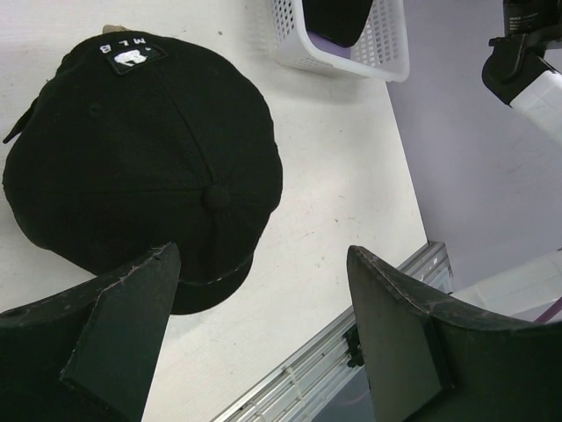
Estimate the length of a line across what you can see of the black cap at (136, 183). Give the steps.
Actual span ≈ 15.7 cm
Opposite edges: (94, 272), (203, 48)
Span in the image = √((203 − 94)² + (272 − 48)²) = 249 px
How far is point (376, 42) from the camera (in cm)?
63.4
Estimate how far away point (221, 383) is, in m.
0.452
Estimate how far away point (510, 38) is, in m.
0.424
